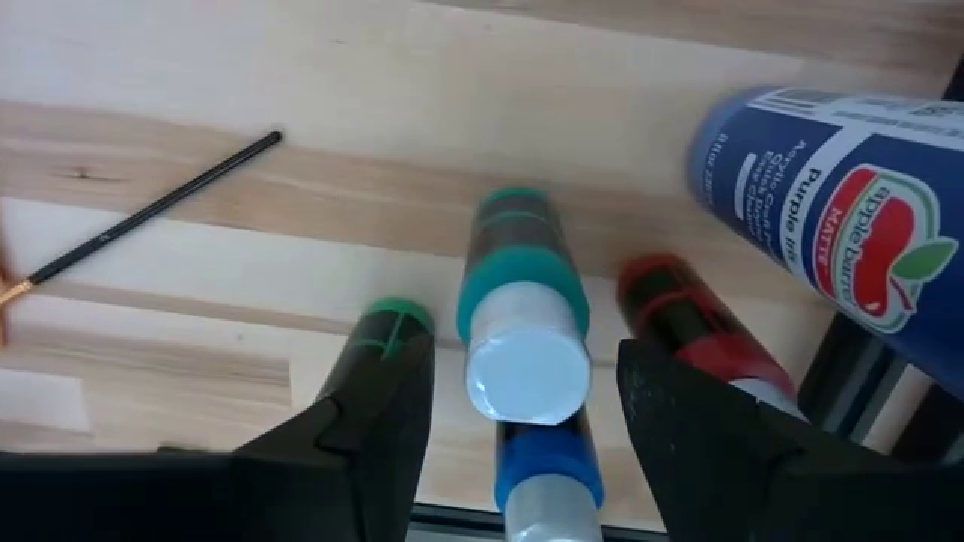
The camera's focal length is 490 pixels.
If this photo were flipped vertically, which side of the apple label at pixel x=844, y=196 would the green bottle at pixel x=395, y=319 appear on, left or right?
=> Left.
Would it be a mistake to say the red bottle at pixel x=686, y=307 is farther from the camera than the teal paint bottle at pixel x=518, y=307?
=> No.
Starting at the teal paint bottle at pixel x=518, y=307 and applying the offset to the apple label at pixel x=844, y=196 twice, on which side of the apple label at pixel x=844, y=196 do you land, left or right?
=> Right.
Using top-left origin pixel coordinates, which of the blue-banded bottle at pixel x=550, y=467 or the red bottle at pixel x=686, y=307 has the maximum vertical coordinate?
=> The blue-banded bottle.
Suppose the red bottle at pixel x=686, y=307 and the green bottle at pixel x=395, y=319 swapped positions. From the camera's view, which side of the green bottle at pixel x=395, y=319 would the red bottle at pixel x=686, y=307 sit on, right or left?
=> Left.
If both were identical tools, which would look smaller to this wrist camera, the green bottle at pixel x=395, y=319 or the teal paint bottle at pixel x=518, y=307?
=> The green bottle.
